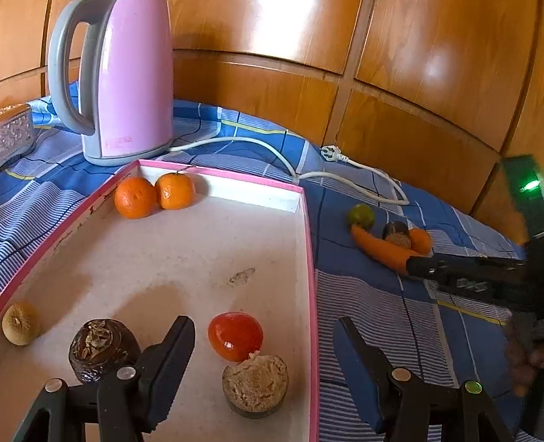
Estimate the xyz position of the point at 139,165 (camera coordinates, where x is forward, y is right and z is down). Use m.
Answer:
(0.265, -0.146, -0.066)

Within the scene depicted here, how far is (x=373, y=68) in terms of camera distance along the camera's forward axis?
398 millimetres

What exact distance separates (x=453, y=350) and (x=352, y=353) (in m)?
0.179

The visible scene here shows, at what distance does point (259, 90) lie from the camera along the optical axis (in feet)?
1.487

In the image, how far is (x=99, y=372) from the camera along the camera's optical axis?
3.56 inches

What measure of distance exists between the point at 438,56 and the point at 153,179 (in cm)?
52.5

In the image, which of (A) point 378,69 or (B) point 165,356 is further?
(A) point 378,69

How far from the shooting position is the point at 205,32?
0.398 metres

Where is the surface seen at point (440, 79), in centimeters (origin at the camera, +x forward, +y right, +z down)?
(37.6, 32.0, -28.0)

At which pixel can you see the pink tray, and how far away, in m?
[305,253], 0.189 m

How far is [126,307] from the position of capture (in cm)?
14.7

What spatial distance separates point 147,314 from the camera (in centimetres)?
14.7

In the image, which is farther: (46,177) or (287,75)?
(287,75)

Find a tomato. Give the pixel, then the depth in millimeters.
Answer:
[234, 334], 127 millimeters

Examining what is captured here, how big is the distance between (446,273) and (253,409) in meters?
0.157

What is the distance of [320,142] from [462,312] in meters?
0.385

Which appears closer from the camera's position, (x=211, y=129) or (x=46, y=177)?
(x=46, y=177)

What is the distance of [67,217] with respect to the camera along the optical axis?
16.2 centimetres

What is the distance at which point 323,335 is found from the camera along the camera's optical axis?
17.0 cm
